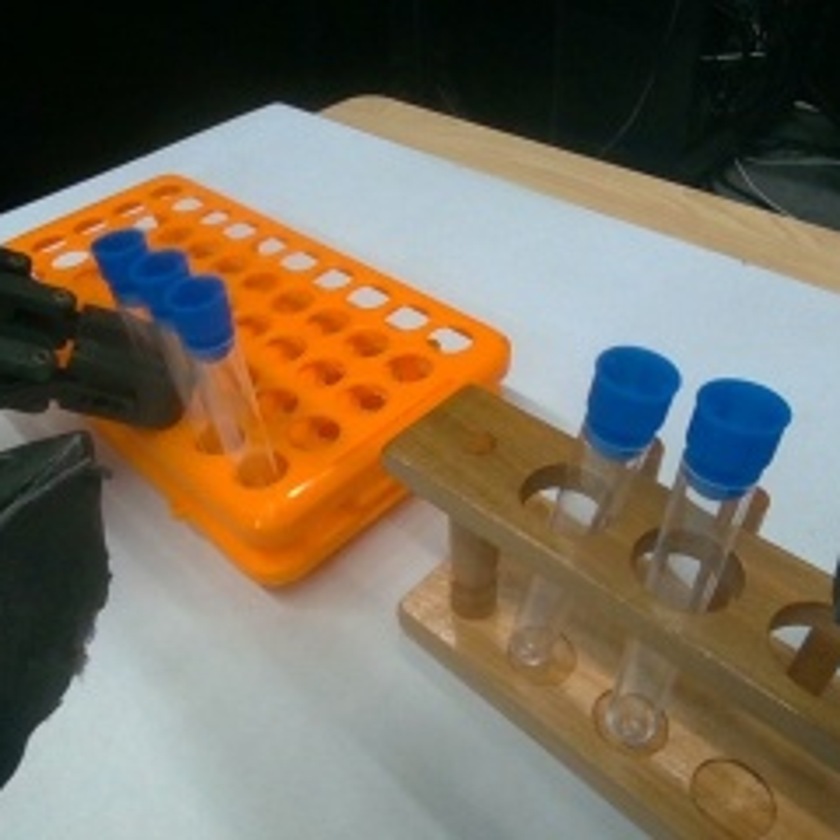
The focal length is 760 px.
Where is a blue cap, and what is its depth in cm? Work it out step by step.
Position in the image: (635, 376)
Endpoints: (609, 457), (645, 351)
Apparent size = sqrt((645 - 609)**2 + (457 - 351)**2) = 112 px
Physical size ~ 2.2 cm
Distance from the camera = focal length * physical size / apparent size = 760 * 2.2 / 112 = 14.9 cm
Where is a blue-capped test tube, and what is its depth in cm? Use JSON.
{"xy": [740, 421], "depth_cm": 13.5}
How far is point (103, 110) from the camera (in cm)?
115.6
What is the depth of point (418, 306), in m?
0.304
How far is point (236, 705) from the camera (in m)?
0.236
